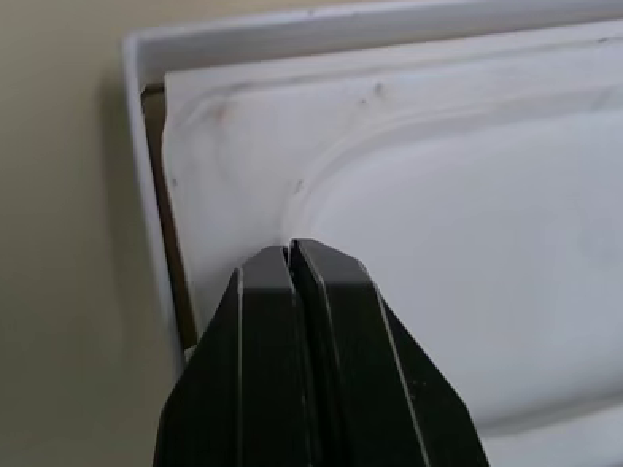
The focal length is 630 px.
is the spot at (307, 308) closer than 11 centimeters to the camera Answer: yes
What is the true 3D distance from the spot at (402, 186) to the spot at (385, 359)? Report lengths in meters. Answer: 0.056
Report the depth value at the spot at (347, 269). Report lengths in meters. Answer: 0.081
